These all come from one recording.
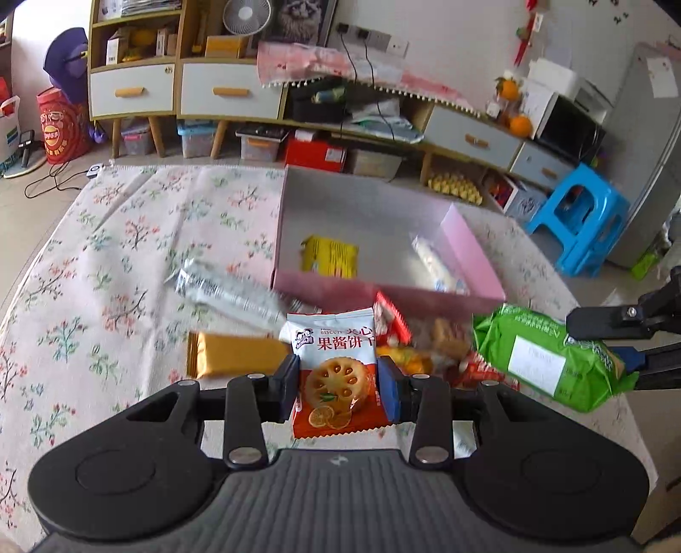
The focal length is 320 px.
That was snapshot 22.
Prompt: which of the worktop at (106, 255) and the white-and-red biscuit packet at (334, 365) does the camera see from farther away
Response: worktop

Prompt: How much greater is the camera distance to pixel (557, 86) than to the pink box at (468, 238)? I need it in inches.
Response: 19.4

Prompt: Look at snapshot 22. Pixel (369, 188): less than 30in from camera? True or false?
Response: true

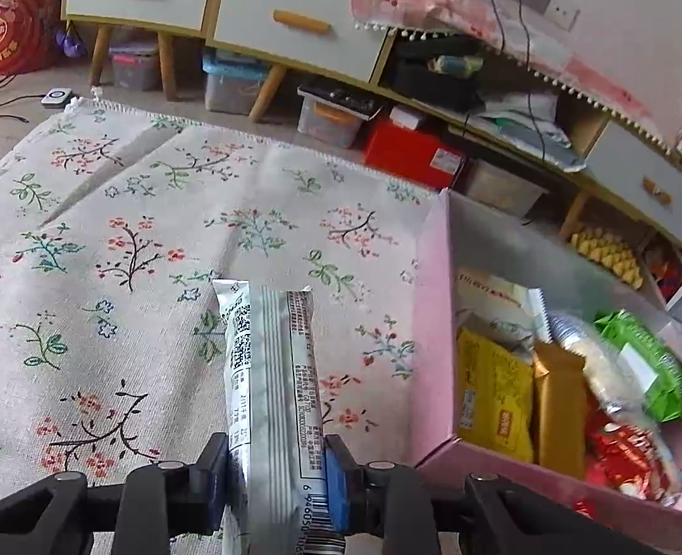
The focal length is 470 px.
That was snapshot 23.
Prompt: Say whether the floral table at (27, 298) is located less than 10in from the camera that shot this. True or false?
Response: true

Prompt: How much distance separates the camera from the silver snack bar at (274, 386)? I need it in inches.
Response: 5.8

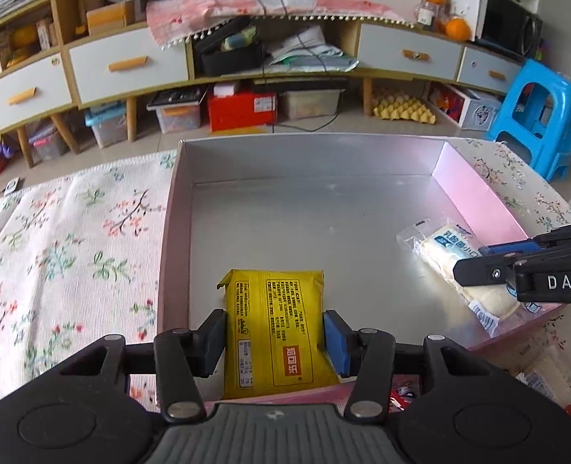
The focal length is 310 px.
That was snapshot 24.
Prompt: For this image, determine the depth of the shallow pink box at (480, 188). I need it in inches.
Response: 9.1

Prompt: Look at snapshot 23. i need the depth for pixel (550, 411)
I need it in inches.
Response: 9.5

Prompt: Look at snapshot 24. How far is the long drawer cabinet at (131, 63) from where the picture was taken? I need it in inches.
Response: 28.8

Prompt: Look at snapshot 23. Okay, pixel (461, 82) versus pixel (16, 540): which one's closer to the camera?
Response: pixel (16, 540)

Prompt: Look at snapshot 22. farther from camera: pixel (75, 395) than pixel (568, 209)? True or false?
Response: false

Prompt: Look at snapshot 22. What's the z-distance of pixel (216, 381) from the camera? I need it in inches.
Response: 8.9

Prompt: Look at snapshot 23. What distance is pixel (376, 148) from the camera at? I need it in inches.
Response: 42.6

